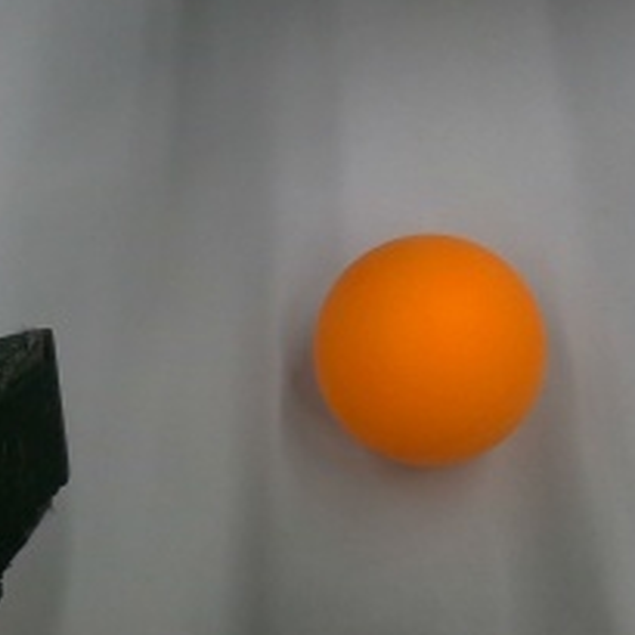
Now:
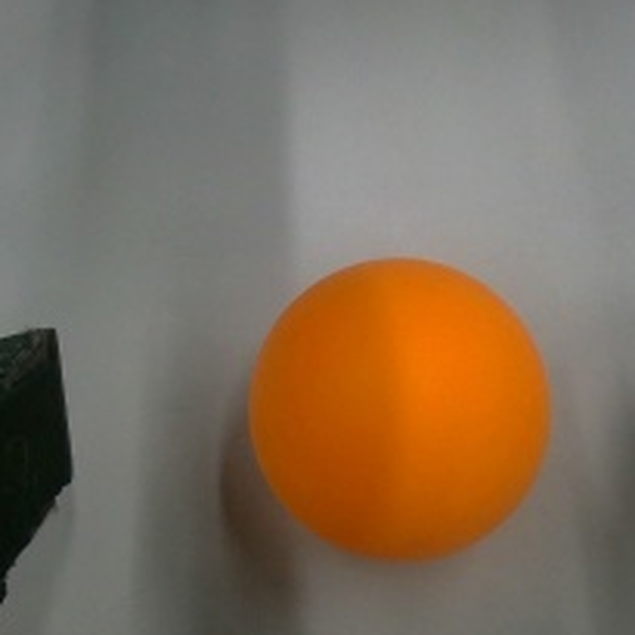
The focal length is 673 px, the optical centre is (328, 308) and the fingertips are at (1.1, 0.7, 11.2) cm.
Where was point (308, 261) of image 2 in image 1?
[354, 239]
